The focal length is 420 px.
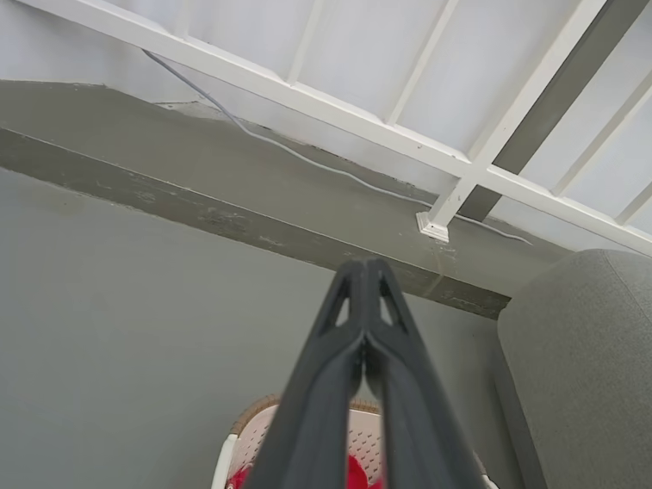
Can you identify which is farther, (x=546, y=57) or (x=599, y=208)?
(x=599, y=208)

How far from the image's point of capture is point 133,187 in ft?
2.303

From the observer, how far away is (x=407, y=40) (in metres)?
0.894

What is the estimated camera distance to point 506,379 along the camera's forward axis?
25.57 inches

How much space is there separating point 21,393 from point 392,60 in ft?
2.846

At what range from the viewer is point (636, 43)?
2.728 ft

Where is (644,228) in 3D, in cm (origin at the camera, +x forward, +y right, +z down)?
(94.7, 74.7, -3.8)

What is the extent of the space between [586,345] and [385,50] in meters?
0.705

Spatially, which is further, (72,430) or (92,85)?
(92,85)

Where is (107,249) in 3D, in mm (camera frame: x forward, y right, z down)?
(644, -325, 7)

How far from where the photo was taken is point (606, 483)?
16.97 inches

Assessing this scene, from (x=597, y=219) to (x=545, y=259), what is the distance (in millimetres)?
190

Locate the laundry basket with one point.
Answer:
[258, 438]

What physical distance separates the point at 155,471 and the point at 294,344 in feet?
0.825

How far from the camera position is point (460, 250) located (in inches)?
35.54

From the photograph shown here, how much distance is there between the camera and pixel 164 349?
22.04 inches

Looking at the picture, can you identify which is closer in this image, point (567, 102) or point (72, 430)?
point (72, 430)

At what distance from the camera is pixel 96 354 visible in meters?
0.522
